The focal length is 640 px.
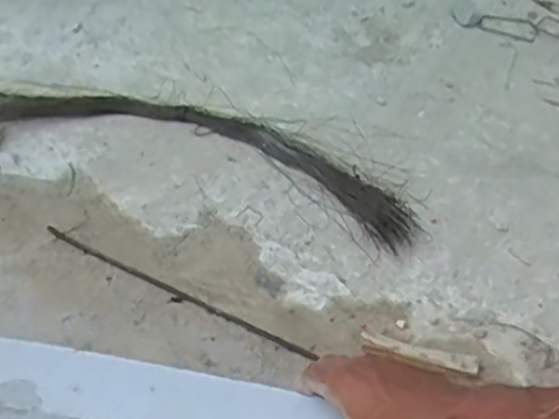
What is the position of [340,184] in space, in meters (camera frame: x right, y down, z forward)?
(0.093, -0.038, 0.987)

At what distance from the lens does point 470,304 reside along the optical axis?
850 mm

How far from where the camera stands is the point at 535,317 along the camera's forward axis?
0.84 metres

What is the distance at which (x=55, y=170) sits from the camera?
1000 mm

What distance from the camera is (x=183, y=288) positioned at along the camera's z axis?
0.84 m

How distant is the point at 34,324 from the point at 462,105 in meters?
0.82

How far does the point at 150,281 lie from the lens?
848mm

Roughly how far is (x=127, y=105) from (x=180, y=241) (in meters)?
0.33

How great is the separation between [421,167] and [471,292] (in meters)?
0.26

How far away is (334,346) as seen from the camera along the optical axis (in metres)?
0.80

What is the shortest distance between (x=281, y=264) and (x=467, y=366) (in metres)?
0.27

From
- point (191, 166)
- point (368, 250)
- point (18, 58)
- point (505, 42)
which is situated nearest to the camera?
point (368, 250)

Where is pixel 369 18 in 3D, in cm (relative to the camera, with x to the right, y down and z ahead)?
(19.4, -41.3, 139.0)

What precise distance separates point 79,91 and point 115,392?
778mm

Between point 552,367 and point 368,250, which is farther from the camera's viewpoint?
point 368,250

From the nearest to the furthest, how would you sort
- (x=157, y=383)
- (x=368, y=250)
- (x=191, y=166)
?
(x=157, y=383) < (x=368, y=250) < (x=191, y=166)

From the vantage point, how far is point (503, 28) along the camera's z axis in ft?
4.53

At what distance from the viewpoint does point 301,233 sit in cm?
92.2

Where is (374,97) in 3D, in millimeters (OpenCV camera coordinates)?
(176, -207, 1191)

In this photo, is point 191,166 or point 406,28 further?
point 406,28

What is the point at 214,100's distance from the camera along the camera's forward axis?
1.09 m

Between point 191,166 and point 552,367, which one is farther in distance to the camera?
point 191,166

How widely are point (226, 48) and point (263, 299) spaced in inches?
24.64
